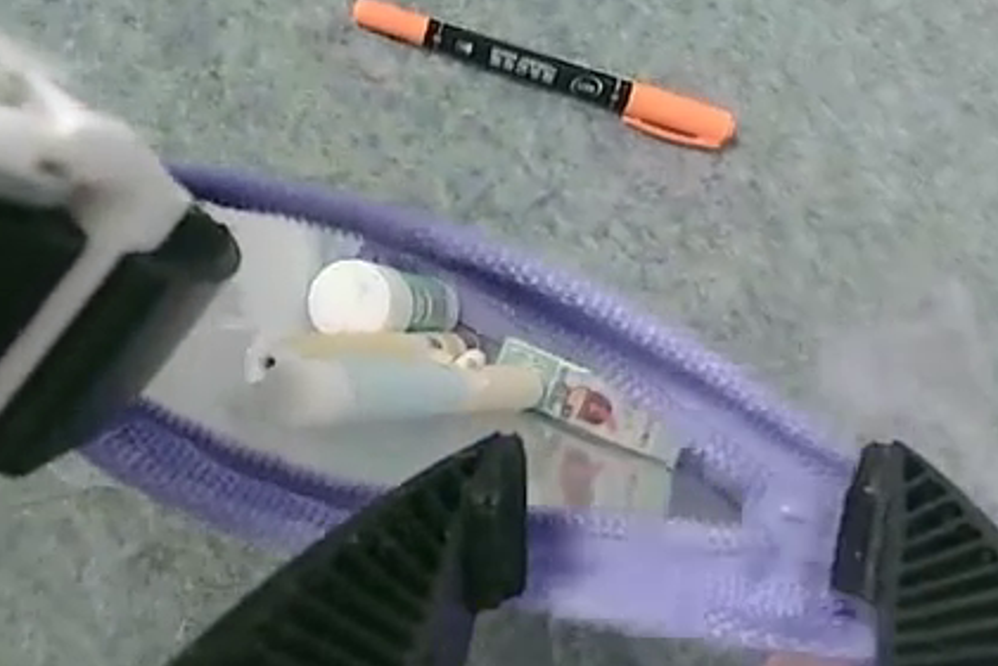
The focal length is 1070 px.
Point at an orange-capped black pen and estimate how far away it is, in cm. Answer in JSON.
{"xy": [541, 67], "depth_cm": 37.9}
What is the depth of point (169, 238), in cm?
10.4
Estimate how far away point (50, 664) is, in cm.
26.5
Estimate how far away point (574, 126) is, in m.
0.384
